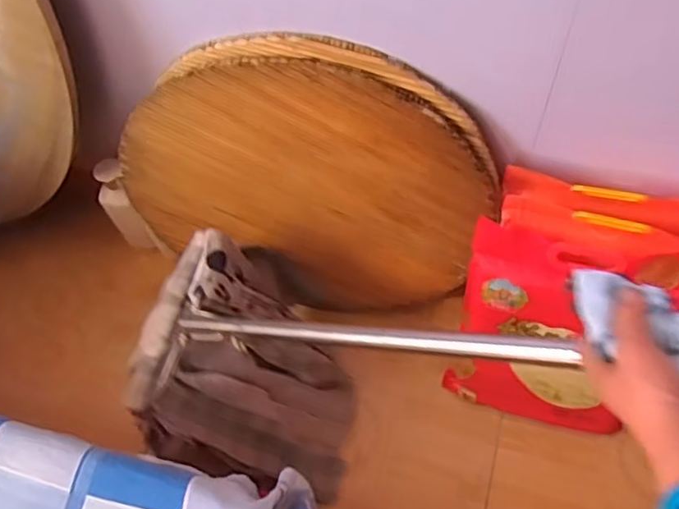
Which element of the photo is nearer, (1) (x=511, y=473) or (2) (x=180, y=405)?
(2) (x=180, y=405)

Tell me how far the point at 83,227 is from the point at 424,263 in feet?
2.459

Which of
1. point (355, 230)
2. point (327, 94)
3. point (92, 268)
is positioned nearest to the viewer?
point (327, 94)

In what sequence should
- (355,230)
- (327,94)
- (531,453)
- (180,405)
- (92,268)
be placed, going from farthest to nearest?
(92,268), (531,453), (355,230), (180,405), (327,94)

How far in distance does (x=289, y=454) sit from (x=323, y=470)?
0.081 meters

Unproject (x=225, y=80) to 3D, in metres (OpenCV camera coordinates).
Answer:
(-0.157, -0.240, 0.882)

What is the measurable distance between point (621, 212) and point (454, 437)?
1.641 feet

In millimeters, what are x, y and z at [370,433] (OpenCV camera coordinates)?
(57, 328, 1169)

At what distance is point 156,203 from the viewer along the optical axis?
113.4 centimetres

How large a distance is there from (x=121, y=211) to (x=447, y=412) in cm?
72.4

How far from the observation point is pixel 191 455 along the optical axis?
0.985 metres

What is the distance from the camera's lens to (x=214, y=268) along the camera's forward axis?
0.957 m

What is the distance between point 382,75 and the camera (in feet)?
2.701

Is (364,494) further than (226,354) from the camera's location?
Yes

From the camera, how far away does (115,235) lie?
4.440 ft

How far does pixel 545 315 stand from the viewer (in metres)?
0.964

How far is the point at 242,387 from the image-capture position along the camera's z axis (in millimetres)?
1020

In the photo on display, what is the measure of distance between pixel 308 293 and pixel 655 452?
890mm

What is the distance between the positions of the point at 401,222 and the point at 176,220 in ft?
1.377

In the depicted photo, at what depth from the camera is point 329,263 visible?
1.150 metres

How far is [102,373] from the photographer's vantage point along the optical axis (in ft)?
4.145

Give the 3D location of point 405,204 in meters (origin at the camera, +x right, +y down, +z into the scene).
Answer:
(0.101, -0.076, 0.980)

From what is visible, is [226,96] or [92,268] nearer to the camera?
[226,96]
